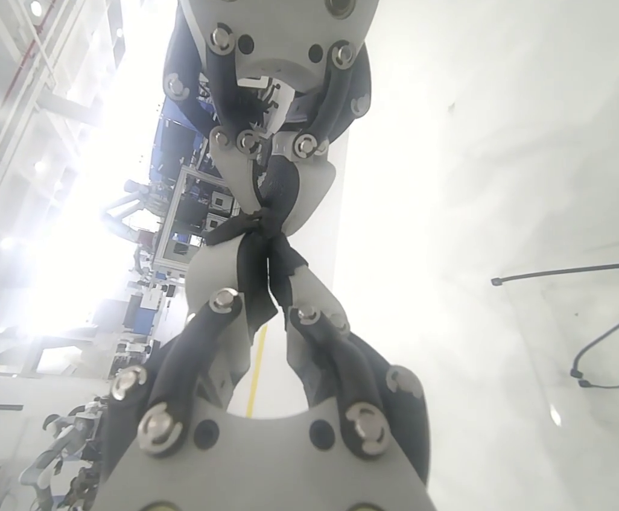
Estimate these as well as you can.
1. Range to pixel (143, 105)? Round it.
492 centimeters
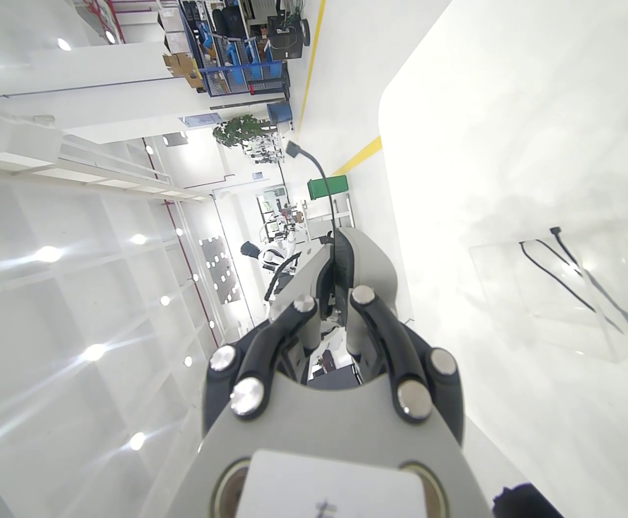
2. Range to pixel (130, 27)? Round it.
475 centimeters
